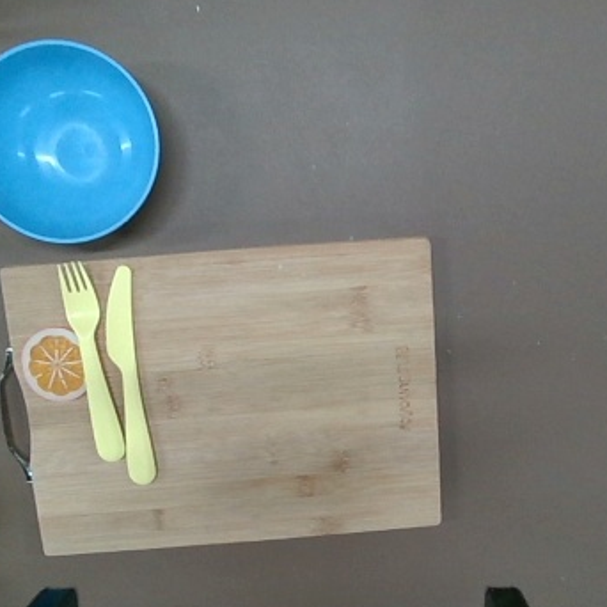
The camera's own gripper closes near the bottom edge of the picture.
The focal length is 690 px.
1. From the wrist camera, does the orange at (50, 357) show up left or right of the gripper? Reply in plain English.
Hmm, left.
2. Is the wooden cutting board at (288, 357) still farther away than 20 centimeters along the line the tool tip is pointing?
Yes
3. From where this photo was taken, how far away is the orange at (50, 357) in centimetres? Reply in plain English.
About 52.8 centimeters from the camera.
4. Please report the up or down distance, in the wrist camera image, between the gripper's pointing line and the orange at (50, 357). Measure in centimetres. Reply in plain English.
It's 1.9 centimeters up.
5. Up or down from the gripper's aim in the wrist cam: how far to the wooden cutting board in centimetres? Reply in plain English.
That's 1.8 centimeters up, gripper frame.
